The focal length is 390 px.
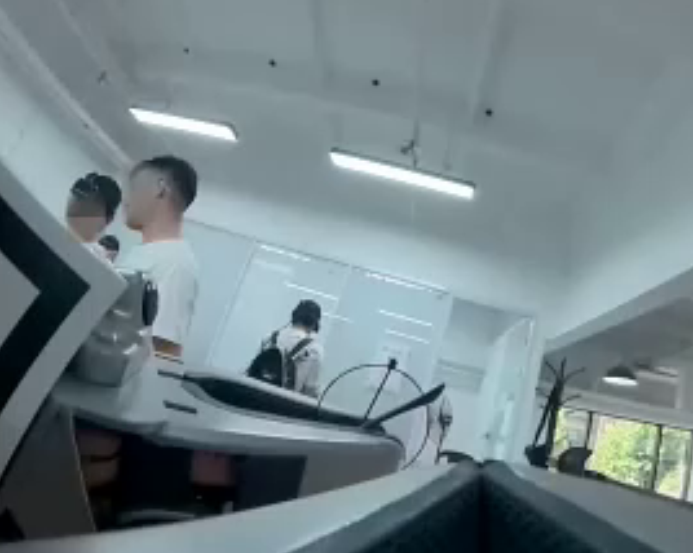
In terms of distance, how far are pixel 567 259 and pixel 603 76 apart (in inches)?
74.37

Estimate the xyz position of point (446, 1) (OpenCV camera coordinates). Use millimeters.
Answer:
(555, -1874, 2256)

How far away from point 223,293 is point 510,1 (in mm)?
3697

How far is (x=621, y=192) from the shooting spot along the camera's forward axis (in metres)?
2.373

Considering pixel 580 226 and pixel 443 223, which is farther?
pixel 443 223

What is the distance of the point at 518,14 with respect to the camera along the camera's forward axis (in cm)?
209.5

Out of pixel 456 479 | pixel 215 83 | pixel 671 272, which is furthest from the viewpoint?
pixel 215 83

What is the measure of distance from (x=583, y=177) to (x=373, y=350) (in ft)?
8.607

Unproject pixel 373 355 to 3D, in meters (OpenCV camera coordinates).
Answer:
(0.244, 0.762, 3.766)

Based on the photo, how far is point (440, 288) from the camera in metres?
3.863

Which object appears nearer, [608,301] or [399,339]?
[608,301]

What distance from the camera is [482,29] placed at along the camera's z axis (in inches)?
91.19

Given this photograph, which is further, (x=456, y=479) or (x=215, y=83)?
(x=215, y=83)

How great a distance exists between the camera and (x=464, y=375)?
4609 mm

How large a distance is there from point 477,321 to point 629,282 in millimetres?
2000

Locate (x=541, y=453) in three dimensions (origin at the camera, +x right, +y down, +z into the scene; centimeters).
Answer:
(127.3, 125.4, 229.5)

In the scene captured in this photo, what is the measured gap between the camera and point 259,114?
3.995 m

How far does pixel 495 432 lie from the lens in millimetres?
3923

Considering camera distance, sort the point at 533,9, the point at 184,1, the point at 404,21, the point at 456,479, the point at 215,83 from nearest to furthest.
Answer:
the point at 456,479 < the point at 533,9 < the point at 404,21 < the point at 184,1 < the point at 215,83

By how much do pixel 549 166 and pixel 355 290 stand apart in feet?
7.452

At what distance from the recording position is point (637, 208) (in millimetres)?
2091

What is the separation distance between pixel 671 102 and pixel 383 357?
3.229m

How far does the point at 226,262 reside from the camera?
433.7cm
